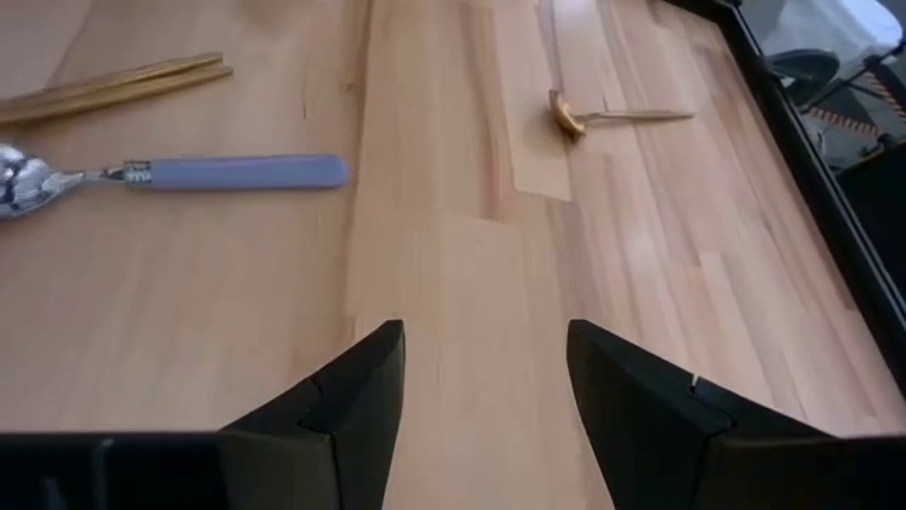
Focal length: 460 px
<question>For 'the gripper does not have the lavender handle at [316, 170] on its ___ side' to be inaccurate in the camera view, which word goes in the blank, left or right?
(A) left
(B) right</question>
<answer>A</answer>
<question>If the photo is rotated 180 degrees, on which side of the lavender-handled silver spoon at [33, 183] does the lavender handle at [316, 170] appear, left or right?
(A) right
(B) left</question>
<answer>B</answer>
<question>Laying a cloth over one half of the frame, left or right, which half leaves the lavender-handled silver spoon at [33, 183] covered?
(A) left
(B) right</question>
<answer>A</answer>
